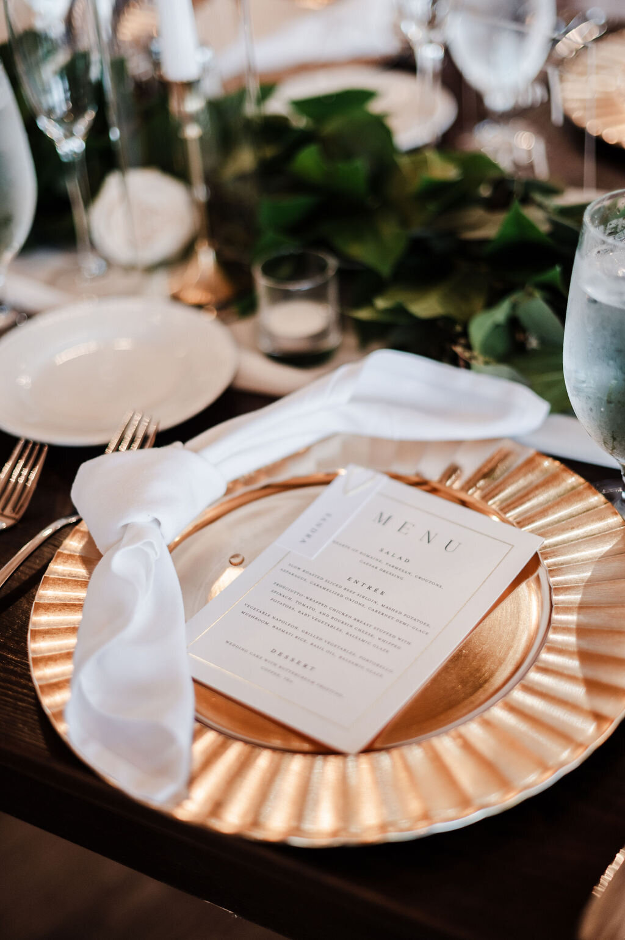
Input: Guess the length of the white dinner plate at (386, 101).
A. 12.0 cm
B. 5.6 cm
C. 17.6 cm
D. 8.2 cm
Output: C. 17.6 cm
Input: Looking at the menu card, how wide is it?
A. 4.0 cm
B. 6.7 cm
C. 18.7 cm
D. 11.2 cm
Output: D. 11.2 cm
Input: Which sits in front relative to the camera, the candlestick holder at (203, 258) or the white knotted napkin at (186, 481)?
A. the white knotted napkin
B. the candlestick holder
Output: A. the white knotted napkin
